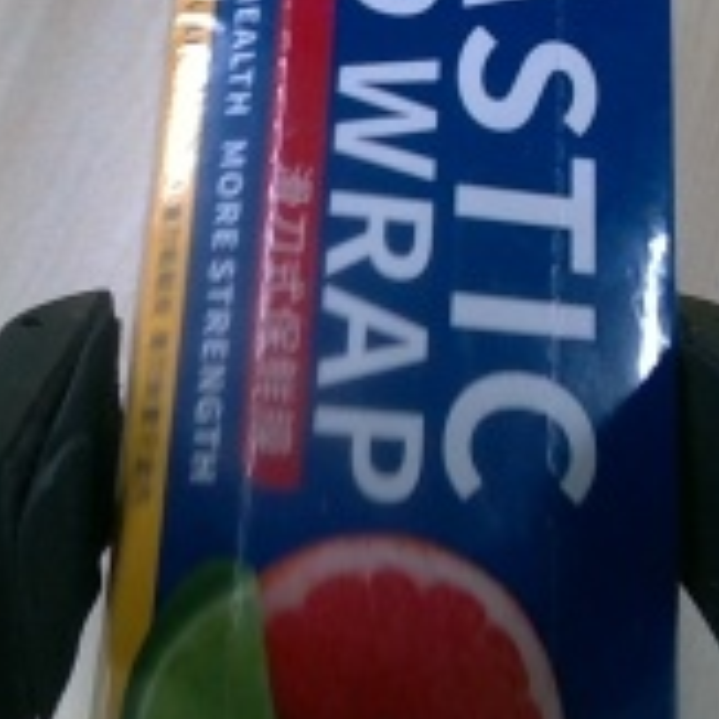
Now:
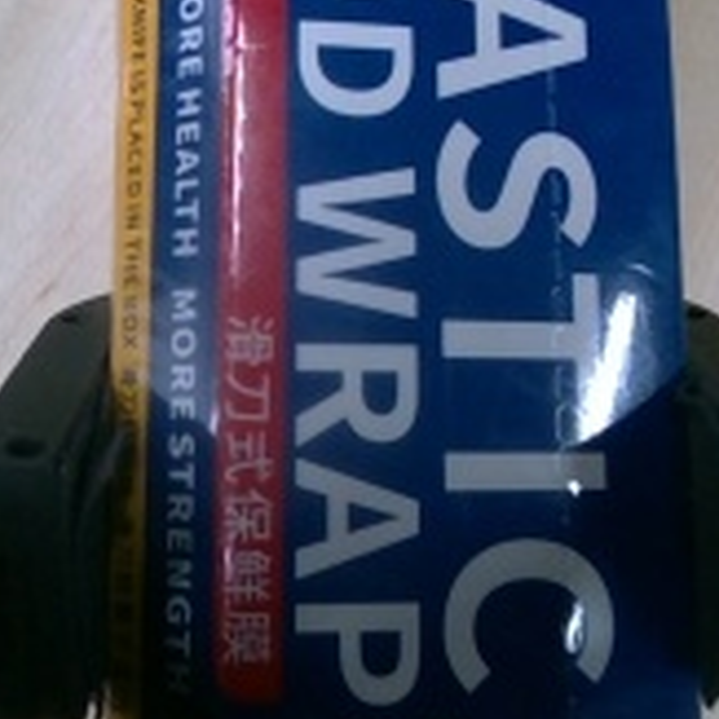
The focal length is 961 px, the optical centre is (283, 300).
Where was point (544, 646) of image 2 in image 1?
moved
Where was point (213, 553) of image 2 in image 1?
moved
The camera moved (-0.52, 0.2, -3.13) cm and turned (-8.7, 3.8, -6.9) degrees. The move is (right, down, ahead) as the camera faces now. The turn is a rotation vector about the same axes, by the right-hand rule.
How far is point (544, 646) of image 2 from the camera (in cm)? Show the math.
Same point in image 1: it moved, so can't triangulate
Estimated depth ≈ 7.9 cm
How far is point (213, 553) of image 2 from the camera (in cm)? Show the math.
Same point in image 1: it moved, so can't triangulate
Estimated depth ≈ 7.9 cm
